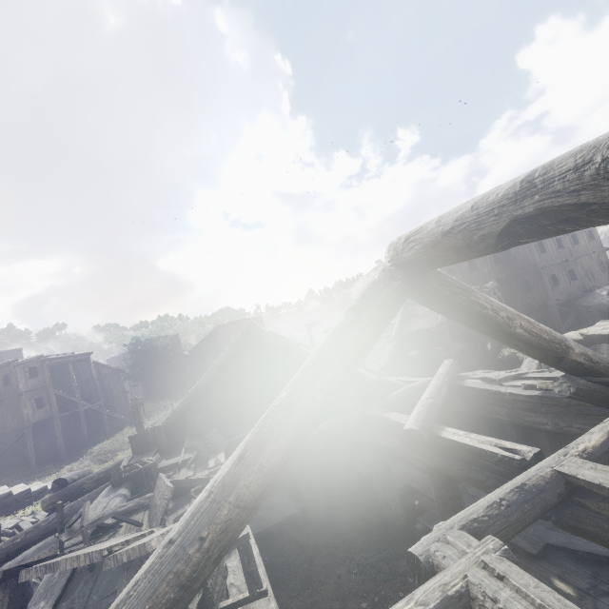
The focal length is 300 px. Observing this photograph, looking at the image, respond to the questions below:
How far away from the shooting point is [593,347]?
14.8 m

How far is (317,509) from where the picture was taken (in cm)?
922

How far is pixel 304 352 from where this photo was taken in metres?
9.88

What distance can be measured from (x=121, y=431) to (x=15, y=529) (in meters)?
20.5

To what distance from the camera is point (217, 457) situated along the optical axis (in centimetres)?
756

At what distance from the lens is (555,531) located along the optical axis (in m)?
6.53

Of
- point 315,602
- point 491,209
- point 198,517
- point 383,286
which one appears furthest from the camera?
point 315,602

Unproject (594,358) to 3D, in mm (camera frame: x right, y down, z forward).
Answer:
(3799, 705, 3992)

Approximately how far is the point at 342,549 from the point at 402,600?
675 cm

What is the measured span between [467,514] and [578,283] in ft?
96.6

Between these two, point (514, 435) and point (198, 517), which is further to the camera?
point (514, 435)

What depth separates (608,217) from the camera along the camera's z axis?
1.57m

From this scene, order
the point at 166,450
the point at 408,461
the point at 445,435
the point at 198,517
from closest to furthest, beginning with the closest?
the point at 198,517 → the point at 445,435 → the point at 166,450 → the point at 408,461

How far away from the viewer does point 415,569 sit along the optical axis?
10.5ft

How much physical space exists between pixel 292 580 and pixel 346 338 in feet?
26.7

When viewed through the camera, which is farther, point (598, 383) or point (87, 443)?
point (87, 443)

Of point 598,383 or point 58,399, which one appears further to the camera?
point 58,399

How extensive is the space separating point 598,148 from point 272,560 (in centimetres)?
1064

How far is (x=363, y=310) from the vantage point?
291 centimetres

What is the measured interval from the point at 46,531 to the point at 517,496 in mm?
9765

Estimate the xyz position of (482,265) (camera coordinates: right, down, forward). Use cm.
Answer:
(1470, -325, 2509)

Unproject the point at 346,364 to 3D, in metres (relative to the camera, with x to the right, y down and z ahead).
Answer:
(0.38, 0.54, 2.72)

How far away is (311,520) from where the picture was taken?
9328 mm
